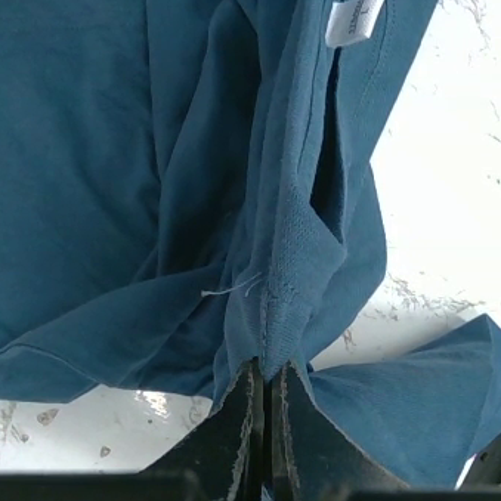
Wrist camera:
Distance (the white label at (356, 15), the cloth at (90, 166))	16.9 centimetres
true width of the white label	1.6 centimetres
